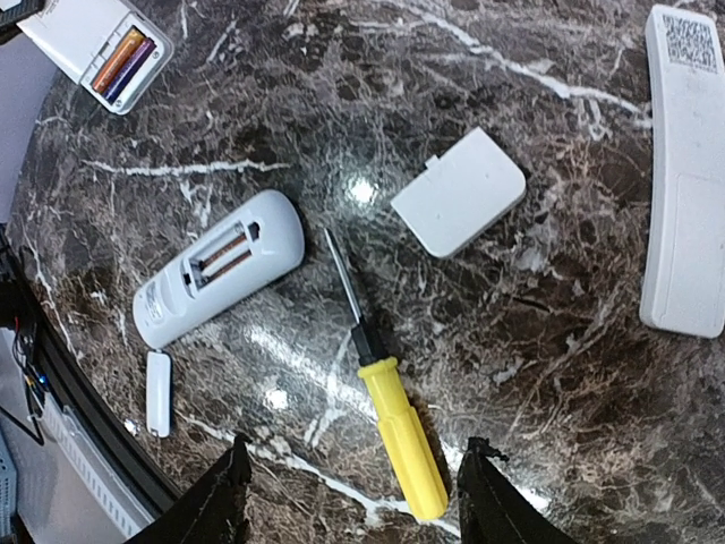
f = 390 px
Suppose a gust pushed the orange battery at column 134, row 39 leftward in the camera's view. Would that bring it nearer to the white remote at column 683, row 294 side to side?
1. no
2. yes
1

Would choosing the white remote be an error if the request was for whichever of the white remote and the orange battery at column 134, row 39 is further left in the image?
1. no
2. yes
2

